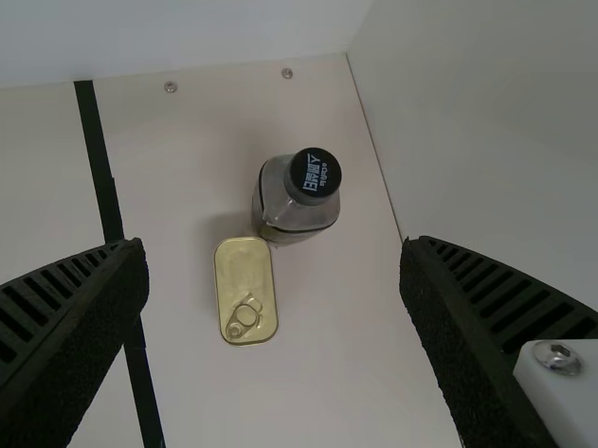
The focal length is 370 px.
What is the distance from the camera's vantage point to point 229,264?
1.160 feet

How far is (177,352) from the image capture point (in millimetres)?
371

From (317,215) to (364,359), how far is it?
0.20 m

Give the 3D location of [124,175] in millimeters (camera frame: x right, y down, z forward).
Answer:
(-185, -51, 394)

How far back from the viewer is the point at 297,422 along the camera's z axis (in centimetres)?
38.2

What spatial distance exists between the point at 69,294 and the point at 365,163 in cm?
40.9

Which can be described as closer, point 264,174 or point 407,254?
point 407,254

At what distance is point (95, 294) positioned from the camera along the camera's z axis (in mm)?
85

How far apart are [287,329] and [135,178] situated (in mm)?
228

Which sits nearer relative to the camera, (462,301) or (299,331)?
(462,301)

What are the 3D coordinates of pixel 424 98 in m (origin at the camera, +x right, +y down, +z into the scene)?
(0.123, -0.123, 0.364)

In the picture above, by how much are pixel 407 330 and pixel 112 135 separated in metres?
0.39

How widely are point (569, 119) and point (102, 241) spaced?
0.41 m

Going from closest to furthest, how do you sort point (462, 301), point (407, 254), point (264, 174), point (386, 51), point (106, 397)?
point (462, 301) → point (407, 254) → point (264, 174) → point (106, 397) → point (386, 51)

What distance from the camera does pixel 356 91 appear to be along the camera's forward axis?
1.567ft

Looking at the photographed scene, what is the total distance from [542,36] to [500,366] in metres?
0.26

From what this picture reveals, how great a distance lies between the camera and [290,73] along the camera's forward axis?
46.2cm

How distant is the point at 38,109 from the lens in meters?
0.39

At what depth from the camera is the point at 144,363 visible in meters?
0.36

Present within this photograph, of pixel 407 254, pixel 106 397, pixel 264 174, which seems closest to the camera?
pixel 407 254

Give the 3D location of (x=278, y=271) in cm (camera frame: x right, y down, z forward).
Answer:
(-2.3, 5.2, 40.9)

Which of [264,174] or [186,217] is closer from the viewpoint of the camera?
[264,174]

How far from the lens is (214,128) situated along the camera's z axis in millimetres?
426
